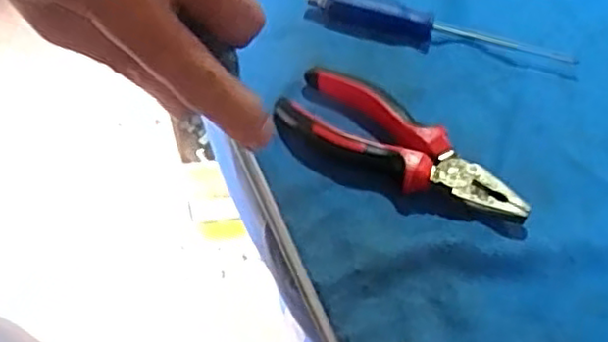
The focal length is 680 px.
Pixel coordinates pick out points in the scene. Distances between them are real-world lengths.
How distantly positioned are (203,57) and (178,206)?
34.54 inches

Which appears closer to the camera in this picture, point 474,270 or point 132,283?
point 474,270

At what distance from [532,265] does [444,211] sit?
5.6 cm

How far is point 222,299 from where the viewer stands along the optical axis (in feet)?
3.470

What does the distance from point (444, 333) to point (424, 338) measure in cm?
1.1

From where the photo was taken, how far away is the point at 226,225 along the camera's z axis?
1.061m

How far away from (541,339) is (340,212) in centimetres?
12.6

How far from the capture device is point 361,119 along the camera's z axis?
41.8cm

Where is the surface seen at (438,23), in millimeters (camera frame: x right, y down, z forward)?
(95, -105, 466)

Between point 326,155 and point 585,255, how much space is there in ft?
0.515

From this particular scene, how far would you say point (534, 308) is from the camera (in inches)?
13.32

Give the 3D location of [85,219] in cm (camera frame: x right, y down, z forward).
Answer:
(-36.3, 8.0, 119.7)

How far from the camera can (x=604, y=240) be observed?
1.185 feet

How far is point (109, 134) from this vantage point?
1.234m

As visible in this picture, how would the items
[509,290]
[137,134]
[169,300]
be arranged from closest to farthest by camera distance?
[509,290]
[169,300]
[137,134]

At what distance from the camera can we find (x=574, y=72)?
1.453 ft

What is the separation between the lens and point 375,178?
1.272 feet

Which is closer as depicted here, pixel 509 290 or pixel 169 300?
pixel 509 290

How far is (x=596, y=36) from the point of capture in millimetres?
466

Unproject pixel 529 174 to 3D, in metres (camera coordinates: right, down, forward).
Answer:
(0.134, 0.003, 0.391)

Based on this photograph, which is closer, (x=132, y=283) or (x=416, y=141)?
(x=416, y=141)

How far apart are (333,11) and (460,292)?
0.749 ft

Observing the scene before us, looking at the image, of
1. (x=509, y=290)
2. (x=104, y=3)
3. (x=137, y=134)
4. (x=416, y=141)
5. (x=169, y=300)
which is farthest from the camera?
(x=137, y=134)
